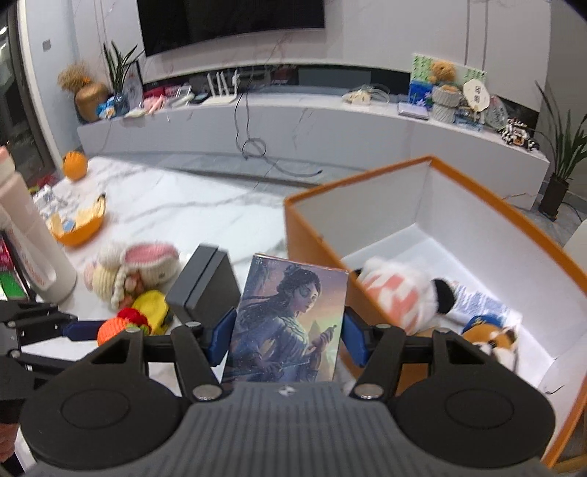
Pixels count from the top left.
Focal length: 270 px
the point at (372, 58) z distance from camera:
43.3 inches
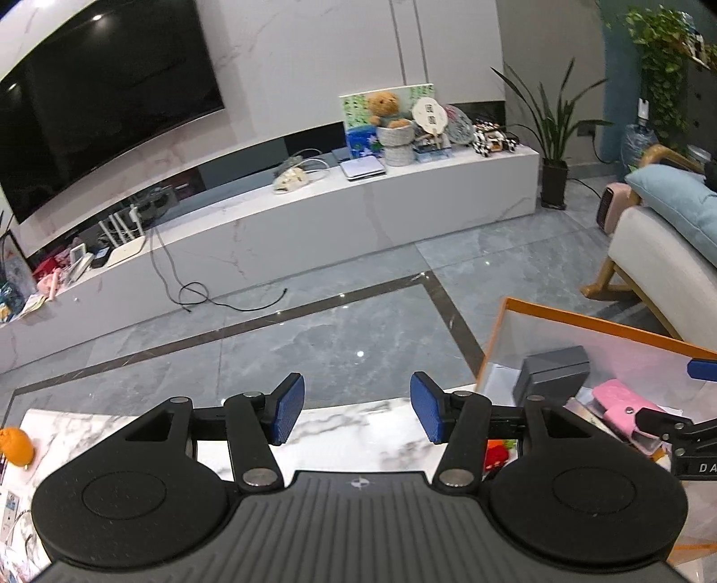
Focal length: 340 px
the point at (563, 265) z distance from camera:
43.1 inches
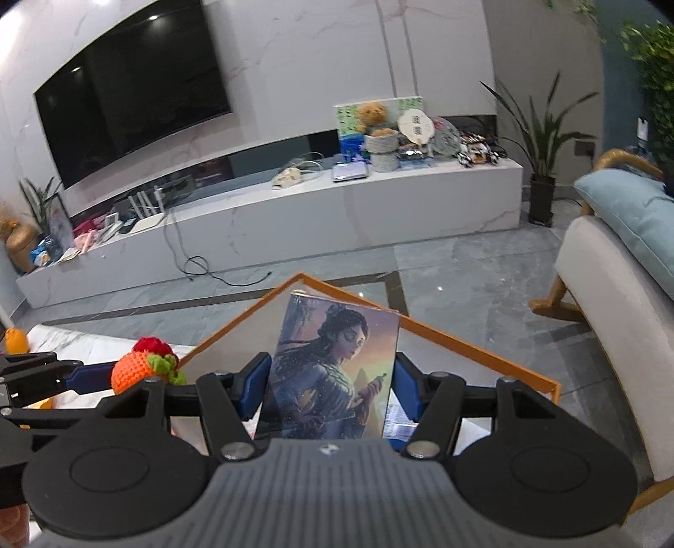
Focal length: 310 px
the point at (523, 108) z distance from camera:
45.7 inches
